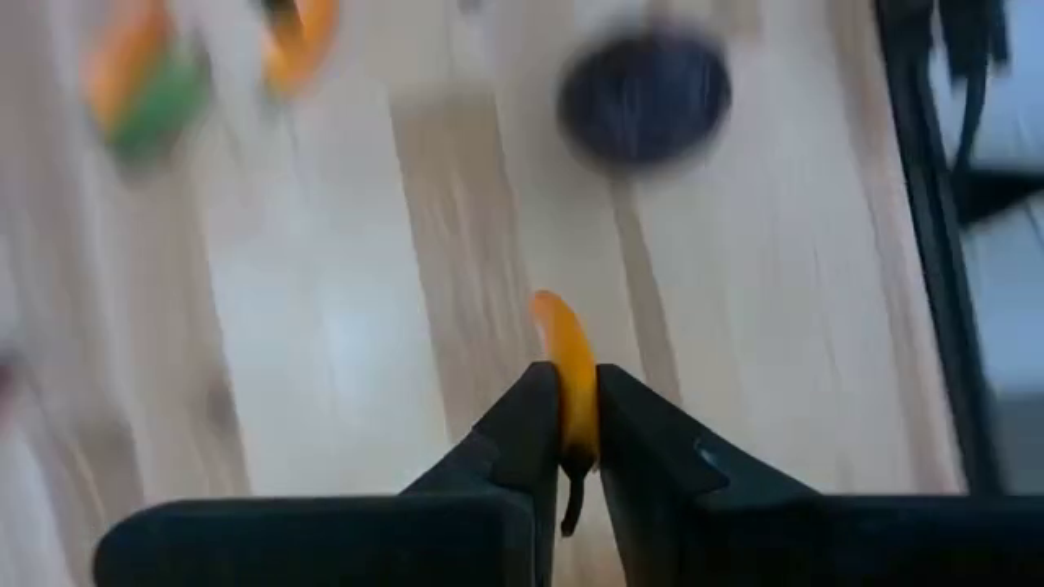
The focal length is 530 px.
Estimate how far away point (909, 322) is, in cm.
24.7
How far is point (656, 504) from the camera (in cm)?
7.0
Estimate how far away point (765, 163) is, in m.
0.244
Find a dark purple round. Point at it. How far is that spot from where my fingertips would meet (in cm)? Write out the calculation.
Where the fingertips would meet: pixel (576, 391), depth: about 11.0 cm
Dark purple round: pixel (646, 90), depth: about 18.5 cm
Ahead = object depth - fingertip depth = 18.5 - 11.0 = 7.5 cm
Right of the fingertips: about 3.2 cm
Down from the fingertips: about -9.2 cm
Total distance = sqrt(ahead^2 + right^2 + down^2) = sqrt(7.5^2 + 3.2^2 + (-9.2)^2) = 12.3 cm
